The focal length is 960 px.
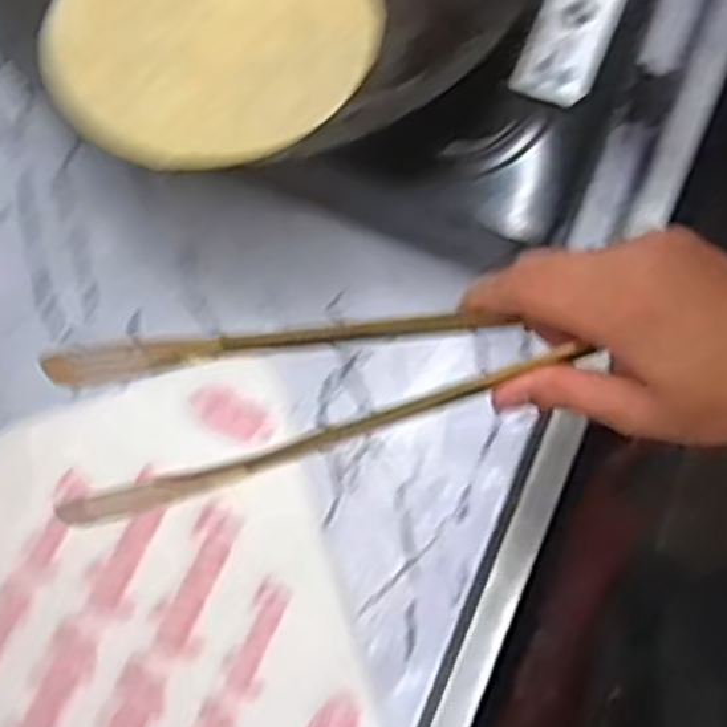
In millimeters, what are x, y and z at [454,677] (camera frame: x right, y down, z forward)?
(49, 169, 548)

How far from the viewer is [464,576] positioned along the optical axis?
1.830ft

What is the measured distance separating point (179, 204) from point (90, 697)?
0.297 metres

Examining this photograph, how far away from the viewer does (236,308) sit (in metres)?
0.604

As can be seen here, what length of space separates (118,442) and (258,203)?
172mm

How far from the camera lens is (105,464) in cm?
58.0

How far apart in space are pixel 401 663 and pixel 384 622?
0.075 feet

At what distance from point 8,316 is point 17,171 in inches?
4.07

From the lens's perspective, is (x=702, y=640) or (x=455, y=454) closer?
(x=702, y=640)

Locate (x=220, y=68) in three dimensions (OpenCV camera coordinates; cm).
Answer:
(-7.5, -15.5, 49.1)

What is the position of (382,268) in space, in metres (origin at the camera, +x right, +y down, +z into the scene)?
(0.012, -0.059, 0.594)

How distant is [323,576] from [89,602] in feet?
0.439

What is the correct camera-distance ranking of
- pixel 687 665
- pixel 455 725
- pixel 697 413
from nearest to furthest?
pixel 697 413, pixel 687 665, pixel 455 725

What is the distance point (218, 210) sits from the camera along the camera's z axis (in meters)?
0.613

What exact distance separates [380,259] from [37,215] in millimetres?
231

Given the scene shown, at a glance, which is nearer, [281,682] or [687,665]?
[687,665]

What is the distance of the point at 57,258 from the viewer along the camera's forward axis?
0.617 metres

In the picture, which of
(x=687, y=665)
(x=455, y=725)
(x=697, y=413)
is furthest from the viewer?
(x=455, y=725)

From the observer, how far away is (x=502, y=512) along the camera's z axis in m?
0.570

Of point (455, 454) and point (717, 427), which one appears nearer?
point (717, 427)

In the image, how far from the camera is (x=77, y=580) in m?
0.562

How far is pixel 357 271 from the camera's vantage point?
59.7 centimetres

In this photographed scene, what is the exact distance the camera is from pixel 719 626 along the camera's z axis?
459 mm
